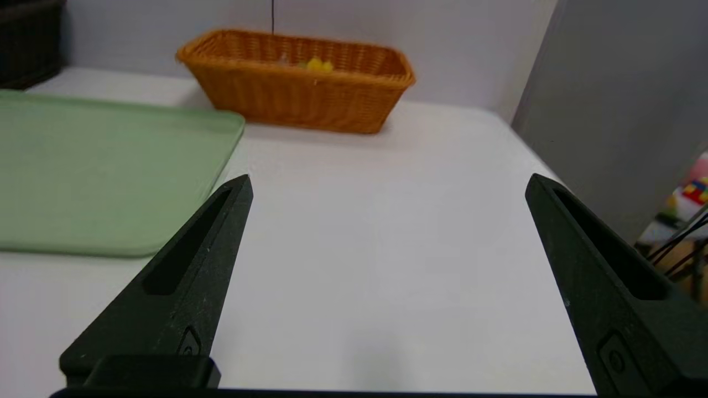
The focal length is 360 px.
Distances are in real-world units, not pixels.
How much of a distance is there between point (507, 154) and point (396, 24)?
27.0 centimetres

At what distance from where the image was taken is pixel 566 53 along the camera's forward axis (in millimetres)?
623

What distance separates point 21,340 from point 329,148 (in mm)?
323

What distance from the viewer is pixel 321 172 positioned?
39.3cm

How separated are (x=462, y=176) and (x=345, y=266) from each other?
0.213 metres

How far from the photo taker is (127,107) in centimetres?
45.7

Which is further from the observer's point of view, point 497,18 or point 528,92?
point 528,92

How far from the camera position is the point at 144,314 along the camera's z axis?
6.8 cm

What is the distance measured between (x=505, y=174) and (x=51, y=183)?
18.62 inches

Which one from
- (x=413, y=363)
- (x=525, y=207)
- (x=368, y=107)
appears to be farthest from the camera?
(x=368, y=107)

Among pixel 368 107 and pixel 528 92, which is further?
pixel 528 92

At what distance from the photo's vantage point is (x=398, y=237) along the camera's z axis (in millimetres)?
317

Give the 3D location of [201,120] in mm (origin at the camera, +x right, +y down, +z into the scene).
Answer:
(-199, -104, 459)

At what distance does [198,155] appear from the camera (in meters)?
0.389

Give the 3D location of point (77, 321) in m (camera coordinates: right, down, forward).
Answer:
(-0.170, 0.073, 0.216)

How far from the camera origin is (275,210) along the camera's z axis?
1.079 feet

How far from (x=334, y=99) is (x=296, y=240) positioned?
0.714ft

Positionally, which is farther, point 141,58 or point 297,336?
point 141,58

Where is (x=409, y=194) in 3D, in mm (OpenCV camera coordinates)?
(55, -7, 378)

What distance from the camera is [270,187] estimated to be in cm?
35.9

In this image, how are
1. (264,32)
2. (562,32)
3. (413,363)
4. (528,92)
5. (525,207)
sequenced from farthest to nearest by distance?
(528,92), (562,32), (264,32), (525,207), (413,363)

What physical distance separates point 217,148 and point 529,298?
344 millimetres

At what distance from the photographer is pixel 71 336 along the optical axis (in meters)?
0.207
